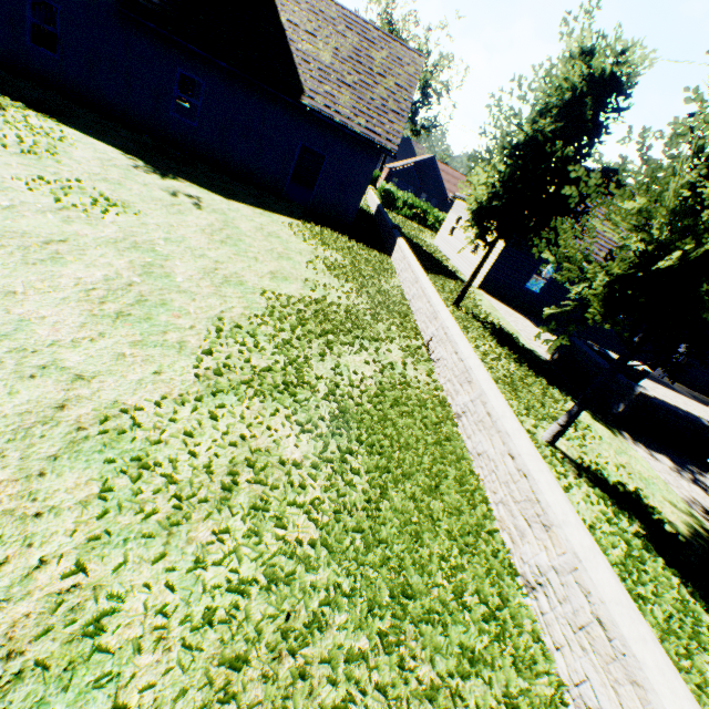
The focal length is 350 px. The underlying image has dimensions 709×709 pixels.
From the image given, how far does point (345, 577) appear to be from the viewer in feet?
9.24

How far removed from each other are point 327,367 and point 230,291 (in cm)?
219

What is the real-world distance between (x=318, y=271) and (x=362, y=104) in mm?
10027

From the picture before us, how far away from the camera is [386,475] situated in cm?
390

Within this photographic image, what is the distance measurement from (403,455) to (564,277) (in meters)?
3.90

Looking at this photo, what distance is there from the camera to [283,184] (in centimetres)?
1508

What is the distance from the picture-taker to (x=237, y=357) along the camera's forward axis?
15.0 ft

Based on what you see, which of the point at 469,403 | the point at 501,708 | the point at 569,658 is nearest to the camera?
the point at 501,708

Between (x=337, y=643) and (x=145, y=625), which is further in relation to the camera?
(x=337, y=643)

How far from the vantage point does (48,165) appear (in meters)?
7.05

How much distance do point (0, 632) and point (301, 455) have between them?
7.47 feet

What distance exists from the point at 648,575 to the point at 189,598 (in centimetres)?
531

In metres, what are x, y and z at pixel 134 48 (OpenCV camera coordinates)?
(-7.95, -11.07, 12.81)

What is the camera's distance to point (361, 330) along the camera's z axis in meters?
6.84

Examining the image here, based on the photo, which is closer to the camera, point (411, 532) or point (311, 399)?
point (411, 532)

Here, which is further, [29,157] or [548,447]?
[29,157]

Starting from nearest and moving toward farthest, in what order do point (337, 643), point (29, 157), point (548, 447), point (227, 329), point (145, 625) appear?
point (145, 625) → point (337, 643) → point (227, 329) → point (548, 447) → point (29, 157)

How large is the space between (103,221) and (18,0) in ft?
44.6

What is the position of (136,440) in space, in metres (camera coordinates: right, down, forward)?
(-1.85, 0.73, 3.01)

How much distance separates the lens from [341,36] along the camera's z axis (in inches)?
608

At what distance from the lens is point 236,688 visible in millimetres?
2021

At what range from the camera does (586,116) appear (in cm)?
843

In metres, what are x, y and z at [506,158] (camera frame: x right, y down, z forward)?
(3.98, -5.11, 9.27)
